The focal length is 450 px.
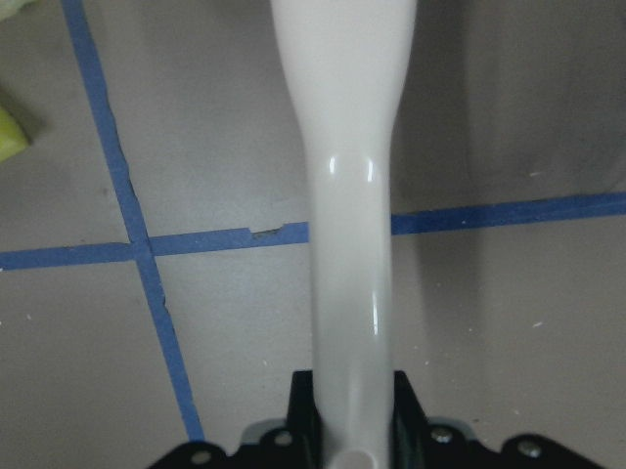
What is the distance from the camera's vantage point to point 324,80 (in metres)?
0.12

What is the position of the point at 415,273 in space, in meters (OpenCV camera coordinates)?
(0.046, 0.018, 0.208)

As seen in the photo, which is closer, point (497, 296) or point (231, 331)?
point (497, 296)

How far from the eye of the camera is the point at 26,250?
0.23 metres

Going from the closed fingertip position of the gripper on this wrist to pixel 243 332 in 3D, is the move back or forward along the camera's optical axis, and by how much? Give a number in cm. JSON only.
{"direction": "forward", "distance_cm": 7.0}

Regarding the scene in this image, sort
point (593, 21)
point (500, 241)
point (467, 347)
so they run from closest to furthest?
1. point (593, 21)
2. point (500, 241)
3. point (467, 347)

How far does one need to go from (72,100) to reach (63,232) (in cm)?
6.4

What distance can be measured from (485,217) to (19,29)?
0.696 ft

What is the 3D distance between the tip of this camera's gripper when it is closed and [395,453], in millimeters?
28

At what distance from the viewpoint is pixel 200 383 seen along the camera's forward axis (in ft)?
0.80

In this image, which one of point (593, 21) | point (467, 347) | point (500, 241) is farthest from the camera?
point (467, 347)

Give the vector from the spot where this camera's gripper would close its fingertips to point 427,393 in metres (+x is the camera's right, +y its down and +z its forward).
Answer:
(0.045, 0.023, 0.070)

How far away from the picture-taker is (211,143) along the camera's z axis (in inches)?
7.76

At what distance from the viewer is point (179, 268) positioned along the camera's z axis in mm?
221

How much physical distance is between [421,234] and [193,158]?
0.347 feet

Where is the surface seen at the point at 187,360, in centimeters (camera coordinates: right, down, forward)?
(-6.7, 6.6, 24.0)

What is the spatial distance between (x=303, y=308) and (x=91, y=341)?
0.12 metres

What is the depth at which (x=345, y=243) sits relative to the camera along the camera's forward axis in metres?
0.12

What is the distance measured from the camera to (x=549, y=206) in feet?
0.62

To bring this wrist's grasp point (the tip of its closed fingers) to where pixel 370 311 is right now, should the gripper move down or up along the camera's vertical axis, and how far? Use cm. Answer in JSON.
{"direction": "up", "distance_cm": 3.7}

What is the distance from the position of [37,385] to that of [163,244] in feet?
0.41

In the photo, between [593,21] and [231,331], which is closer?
[593,21]

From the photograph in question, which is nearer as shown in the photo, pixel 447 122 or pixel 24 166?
pixel 447 122

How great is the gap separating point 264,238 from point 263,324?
46mm

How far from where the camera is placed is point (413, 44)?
0.574 ft

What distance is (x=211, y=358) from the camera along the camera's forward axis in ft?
0.78

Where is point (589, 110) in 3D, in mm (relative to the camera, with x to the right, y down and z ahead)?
(106, -48, 175)
